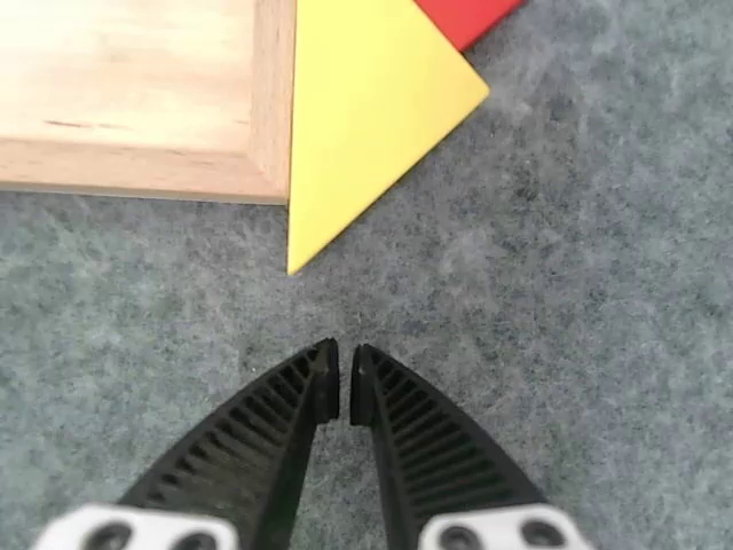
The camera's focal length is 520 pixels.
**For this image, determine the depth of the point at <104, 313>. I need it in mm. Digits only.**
126

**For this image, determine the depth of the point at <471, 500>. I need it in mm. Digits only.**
82

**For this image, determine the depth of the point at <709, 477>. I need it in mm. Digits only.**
152

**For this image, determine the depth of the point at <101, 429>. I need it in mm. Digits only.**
125

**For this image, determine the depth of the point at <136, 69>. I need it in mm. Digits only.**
130

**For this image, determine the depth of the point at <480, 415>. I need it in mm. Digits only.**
140

